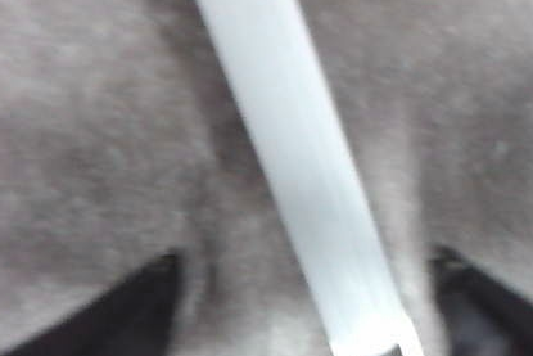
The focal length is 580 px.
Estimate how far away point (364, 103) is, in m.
0.142
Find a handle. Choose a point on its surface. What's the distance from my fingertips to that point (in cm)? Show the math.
Where the fingertips would meet: pixel (306, 267), depth ≈ 13.3 cm
Handle: pixel (285, 118), depth ≈ 12.6 cm
Ahead = object depth − fingertip depth = 12.6 − 13.3 = -0.7 cm
Right of the fingertips ≈ -0.5 cm
Down from the fingertips ≈ -3.4 cm
Straight-line distance = √(ahead² + right² + down²) = √((-0.7)² + (-0.5)² + (-3.4)²) = 3.5 cm
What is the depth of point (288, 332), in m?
0.141
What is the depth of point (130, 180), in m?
0.134
